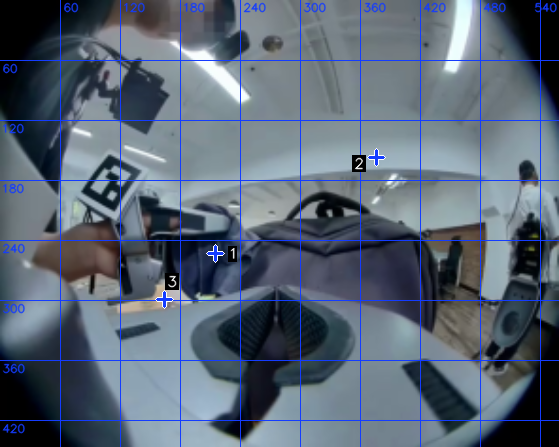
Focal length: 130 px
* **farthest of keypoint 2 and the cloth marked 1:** keypoint 2
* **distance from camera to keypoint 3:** 46.6 cm
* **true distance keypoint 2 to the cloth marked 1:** 248.3 cm
